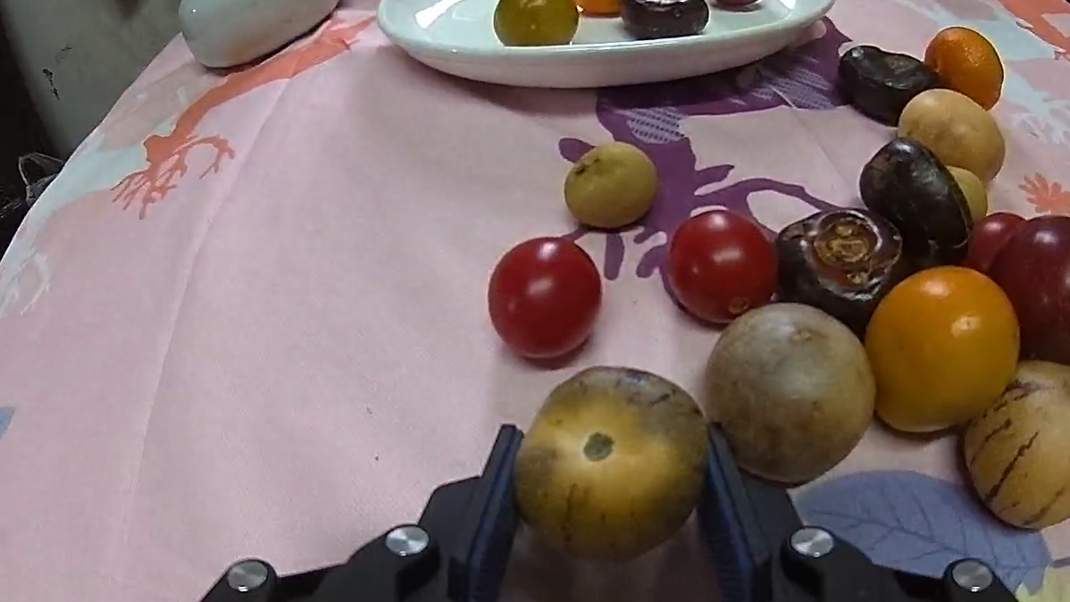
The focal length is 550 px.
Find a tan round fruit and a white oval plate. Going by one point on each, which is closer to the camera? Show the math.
Tan round fruit: pixel (609, 466), depth ~ 9.6 cm
White oval plate: pixel (436, 15), depth ~ 28.5 cm
Comparison: 9.6 < 28.5
Closer: tan round fruit
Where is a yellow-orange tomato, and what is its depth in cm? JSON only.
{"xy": [942, 341], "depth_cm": 10.0}
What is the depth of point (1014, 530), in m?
0.10
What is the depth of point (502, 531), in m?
0.09
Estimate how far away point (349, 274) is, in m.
0.17
